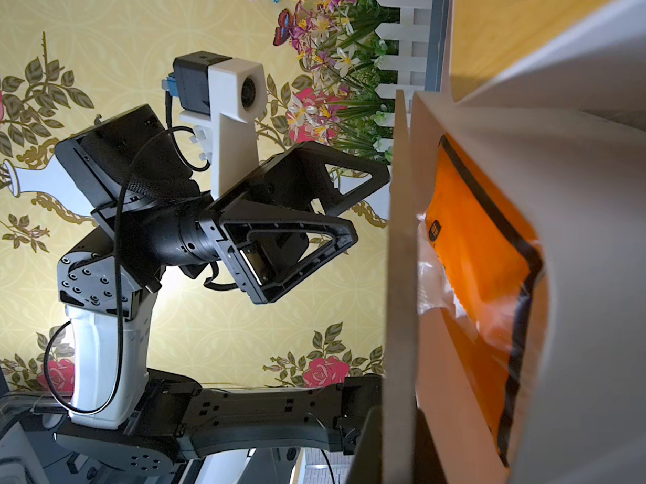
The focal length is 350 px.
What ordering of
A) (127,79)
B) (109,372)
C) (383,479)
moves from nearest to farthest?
(383,479) < (109,372) < (127,79)

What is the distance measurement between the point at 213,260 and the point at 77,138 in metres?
0.126

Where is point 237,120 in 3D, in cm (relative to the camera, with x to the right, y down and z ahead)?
(-5.7, -8.0, 26.0)

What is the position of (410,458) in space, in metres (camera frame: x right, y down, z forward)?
(0.017, 0.038, 0.067)

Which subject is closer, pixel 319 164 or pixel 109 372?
pixel 319 164

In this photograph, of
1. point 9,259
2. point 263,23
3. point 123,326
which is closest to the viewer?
point 123,326

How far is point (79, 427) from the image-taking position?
1.650 ft

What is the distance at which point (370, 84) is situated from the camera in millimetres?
539

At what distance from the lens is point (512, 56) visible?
0.193 feet

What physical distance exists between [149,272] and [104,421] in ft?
0.762

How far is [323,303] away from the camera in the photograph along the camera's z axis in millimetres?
777

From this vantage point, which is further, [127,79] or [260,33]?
[127,79]

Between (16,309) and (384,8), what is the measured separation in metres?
0.901

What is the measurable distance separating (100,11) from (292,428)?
0.656m

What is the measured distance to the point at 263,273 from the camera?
283 mm

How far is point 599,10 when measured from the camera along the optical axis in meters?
0.038

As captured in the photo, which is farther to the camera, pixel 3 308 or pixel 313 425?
pixel 3 308

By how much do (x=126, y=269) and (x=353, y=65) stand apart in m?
0.403

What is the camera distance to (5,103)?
0.693 m

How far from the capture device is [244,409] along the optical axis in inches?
20.19

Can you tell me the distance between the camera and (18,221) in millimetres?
778

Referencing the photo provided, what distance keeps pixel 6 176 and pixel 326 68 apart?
605 mm

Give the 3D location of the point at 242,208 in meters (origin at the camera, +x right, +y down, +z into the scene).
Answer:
(-0.055, -0.023, 0.270)
